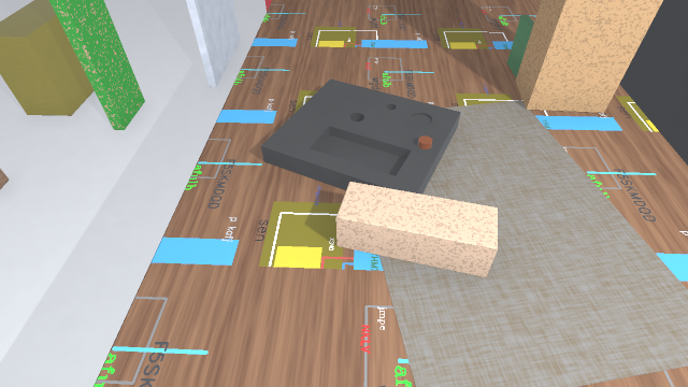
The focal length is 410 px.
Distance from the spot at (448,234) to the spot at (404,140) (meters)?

0.152

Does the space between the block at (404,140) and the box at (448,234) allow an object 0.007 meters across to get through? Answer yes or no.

yes

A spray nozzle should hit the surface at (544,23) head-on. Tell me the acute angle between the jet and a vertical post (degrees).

90

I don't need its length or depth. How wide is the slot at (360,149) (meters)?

0.046

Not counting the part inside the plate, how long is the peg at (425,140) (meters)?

0.007

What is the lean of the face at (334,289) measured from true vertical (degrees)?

90

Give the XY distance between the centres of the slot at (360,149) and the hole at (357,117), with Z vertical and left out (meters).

0.061

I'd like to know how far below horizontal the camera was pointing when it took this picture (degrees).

45

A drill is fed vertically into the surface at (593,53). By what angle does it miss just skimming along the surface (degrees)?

0

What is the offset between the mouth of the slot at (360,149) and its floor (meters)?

0.013

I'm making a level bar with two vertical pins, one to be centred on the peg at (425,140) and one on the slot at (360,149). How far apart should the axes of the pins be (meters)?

0.071

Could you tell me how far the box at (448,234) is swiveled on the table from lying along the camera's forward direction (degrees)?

74

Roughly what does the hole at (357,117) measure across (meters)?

0.018

